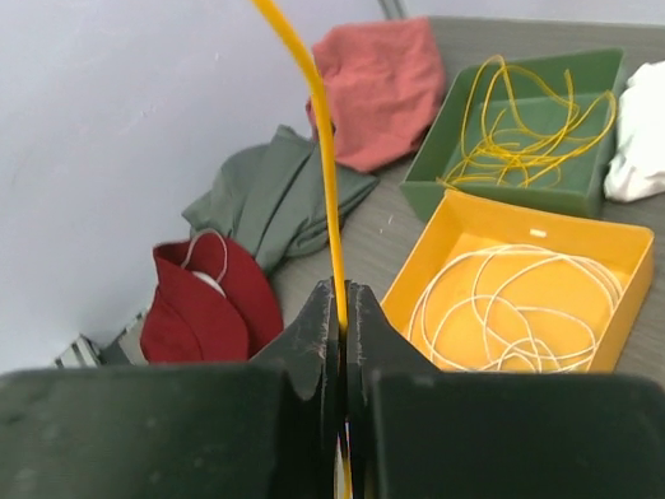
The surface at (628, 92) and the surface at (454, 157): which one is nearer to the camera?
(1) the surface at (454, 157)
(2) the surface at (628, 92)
(2) the surface at (628, 92)
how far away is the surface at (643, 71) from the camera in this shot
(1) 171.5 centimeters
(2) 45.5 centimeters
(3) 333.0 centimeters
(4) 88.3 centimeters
(2) 45.5 centimeters
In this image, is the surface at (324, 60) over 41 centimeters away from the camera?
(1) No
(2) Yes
(2) Yes
